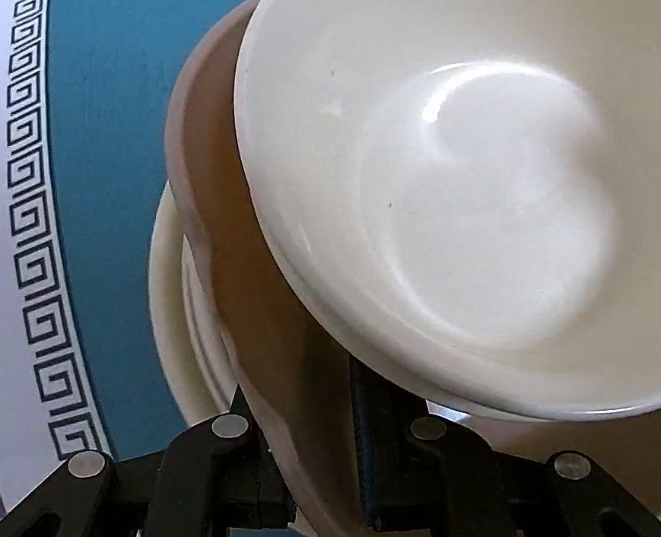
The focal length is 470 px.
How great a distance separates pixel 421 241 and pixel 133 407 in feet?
0.455

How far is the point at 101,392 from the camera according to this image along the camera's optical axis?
0.585 feet

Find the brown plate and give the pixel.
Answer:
(224,240)

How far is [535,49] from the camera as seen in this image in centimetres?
11.9

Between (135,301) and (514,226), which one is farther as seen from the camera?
(135,301)

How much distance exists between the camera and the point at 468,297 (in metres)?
0.119

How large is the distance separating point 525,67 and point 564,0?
2.6cm

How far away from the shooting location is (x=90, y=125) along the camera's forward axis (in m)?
0.208

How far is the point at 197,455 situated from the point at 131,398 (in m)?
0.124

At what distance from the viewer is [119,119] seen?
20.9 cm

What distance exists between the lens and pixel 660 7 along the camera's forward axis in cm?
8.9

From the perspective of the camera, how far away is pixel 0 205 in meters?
0.198

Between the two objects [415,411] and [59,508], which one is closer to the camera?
[59,508]

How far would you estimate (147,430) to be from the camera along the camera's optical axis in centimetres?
17.6

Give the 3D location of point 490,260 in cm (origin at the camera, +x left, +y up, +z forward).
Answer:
(-4.4, 0.2, 12.0)

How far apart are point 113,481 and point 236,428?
0.025m

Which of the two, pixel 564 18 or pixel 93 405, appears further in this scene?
pixel 93 405

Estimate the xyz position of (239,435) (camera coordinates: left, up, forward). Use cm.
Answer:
(1.6, -3.1, 7.9)
